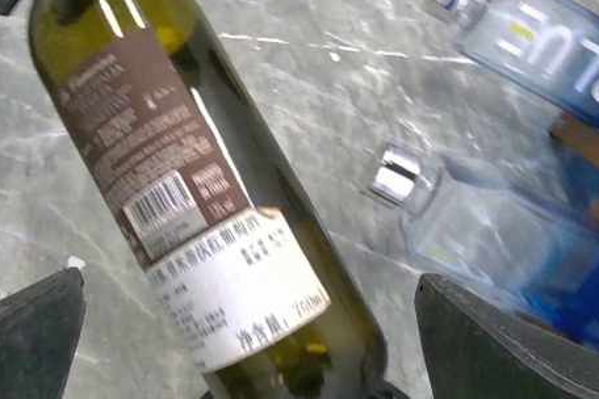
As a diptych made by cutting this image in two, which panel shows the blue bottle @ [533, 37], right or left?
right
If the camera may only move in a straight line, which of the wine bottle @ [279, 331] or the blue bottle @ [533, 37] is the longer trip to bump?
the blue bottle
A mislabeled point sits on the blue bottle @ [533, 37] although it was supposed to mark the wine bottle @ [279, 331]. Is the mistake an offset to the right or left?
right
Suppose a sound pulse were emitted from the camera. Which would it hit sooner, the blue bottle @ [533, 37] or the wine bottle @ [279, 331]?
the wine bottle
